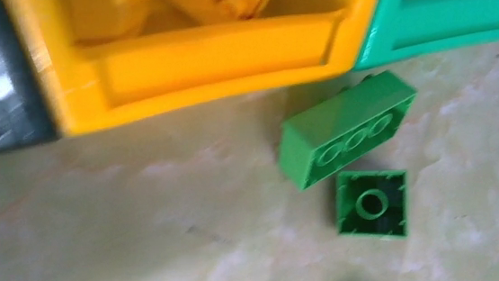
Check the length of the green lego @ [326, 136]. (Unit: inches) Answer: 2.8in.
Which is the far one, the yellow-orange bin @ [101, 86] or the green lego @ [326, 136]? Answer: The green lego.
